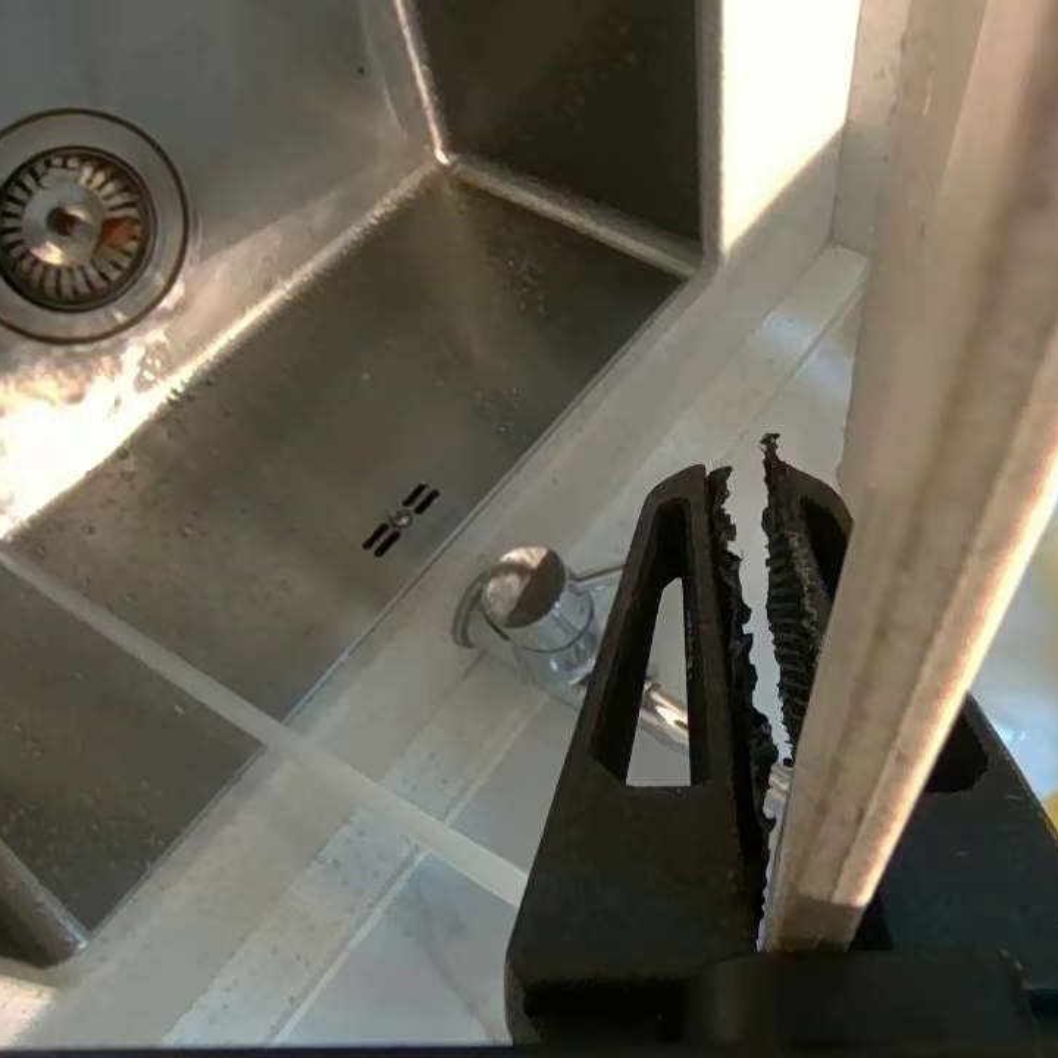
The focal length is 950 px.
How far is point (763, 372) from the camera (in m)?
0.695
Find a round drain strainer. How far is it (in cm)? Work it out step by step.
Location: (71, 196)
Endpoints: (69, 110), (69, 341)
Apparent size = 341 - 110 = 231 px
Actual size ~ 11.4 cm
Distance = focal length * actual size / apparent size = 950 * 11.4 / 231 = 46.9 cm
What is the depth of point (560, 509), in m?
0.571
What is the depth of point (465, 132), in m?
0.632
